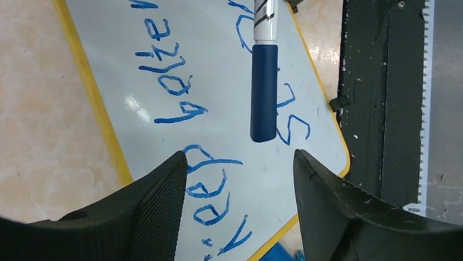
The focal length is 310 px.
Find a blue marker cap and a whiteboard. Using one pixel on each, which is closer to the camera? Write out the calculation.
Blue marker cap: pixel (263, 121), depth ≈ 13.4 cm
Whiteboard: pixel (154, 2), depth ≈ 23.3 cm
Comparison: 13.4 < 23.3
Answer: blue marker cap
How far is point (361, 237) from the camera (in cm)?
6.4
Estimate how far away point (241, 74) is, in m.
0.279
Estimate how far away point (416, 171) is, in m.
0.413
